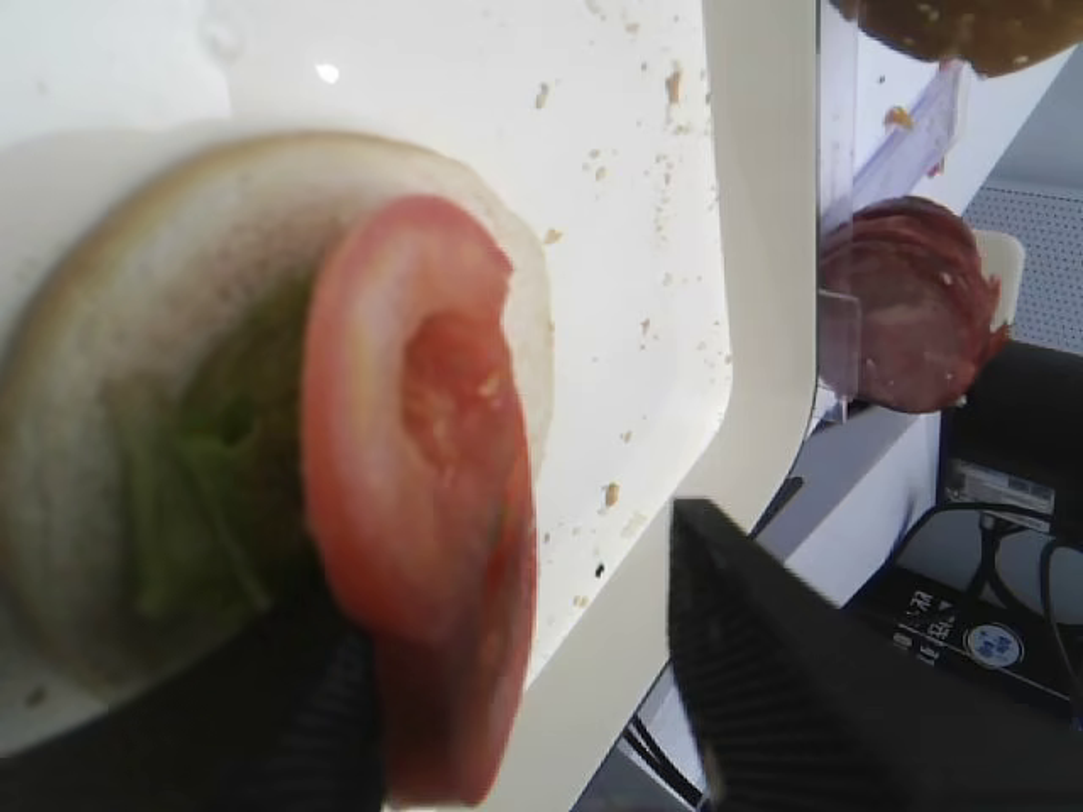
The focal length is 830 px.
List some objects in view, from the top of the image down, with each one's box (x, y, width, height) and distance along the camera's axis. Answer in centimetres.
white tray: [0, 0, 816, 810], 19.9 cm
clear plastic container: [814, 0, 156, 423], 31.6 cm
bread bun half: [0, 132, 553, 570], 9.7 cm
sliced red meat: [824, 244, 163, 169], 24.7 cm
green lettuce: [110, 281, 205, 343], 9.9 cm
black electronic device: [939, 342, 144, 187], 41.0 cm

